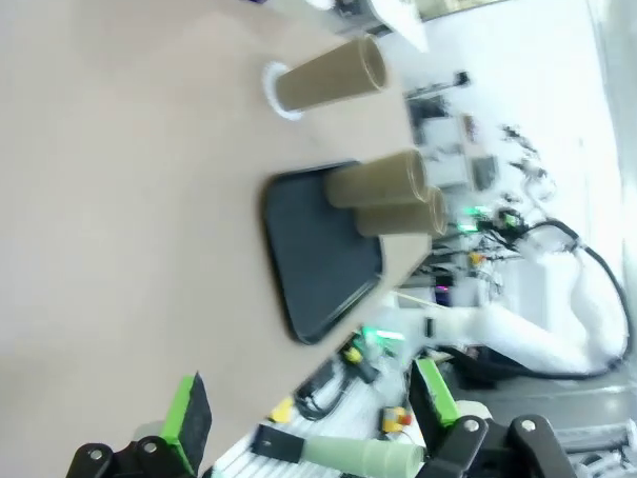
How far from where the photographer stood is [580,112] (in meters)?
2.703

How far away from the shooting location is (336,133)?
2.308 feet

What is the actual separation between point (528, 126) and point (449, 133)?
2.443 feet

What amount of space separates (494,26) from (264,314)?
342.1cm

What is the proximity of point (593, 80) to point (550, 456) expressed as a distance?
3737 millimetres

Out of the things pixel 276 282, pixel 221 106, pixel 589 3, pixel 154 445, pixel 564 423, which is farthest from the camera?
pixel 564 423

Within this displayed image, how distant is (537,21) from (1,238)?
3.725 m

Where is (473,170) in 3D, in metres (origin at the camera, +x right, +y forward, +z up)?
(0.989, 2.283, 0.442)

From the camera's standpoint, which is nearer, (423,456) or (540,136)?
(423,456)

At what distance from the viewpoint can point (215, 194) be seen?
0.439m

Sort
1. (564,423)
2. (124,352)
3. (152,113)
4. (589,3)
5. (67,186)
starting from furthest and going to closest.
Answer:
(564,423), (589,3), (152,113), (124,352), (67,186)

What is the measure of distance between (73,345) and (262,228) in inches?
11.39

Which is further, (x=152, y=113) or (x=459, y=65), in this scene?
(x=459, y=65)

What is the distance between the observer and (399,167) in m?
0.560

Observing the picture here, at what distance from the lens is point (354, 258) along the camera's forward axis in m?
0.713

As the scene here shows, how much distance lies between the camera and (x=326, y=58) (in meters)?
0.486

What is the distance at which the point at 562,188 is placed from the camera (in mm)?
3002

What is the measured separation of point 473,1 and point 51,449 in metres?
5.050

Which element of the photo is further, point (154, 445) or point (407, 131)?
point (407, 131)

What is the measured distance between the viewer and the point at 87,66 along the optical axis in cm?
29.9

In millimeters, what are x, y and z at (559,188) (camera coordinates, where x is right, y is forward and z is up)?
(2219, 3013, 464)

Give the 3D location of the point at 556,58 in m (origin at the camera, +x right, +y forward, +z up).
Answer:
(2.089, 2.627, 1.587)

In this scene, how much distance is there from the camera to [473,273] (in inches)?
102.20
